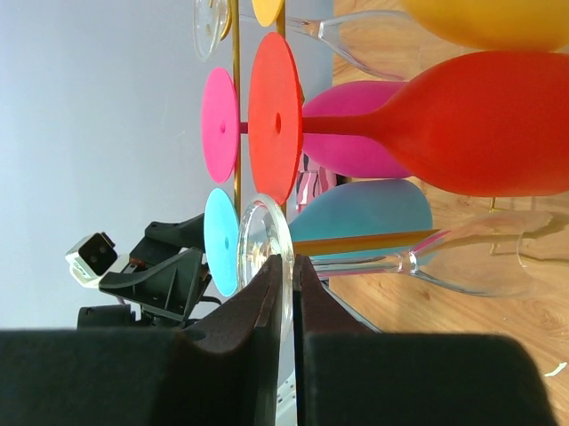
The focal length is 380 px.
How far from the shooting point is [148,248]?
18.99 inches

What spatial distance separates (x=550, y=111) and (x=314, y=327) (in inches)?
6.55

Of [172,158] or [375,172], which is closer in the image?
[375,172]

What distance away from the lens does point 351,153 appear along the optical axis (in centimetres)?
28.0

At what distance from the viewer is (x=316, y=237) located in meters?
0.278

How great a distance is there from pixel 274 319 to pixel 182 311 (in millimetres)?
352

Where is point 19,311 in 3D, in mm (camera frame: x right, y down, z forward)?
(-511, 191, 762)

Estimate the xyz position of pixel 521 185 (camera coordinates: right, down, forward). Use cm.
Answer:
(11.9, -1.4, 18.5)

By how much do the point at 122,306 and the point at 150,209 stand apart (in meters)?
0.354

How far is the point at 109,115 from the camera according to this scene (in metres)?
0.752

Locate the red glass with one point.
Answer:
[502,124]

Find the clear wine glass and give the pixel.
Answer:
(475, 258)

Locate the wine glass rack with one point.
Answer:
[236, 49]

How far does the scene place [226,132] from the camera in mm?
254

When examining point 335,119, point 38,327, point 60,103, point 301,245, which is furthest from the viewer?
point 38,327

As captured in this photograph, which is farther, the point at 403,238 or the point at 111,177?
the point at 111,177

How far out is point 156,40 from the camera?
75.6cm

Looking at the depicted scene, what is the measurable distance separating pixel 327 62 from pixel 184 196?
1.449 feet

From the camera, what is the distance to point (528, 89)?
171mm

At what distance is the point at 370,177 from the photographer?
12.08 inches
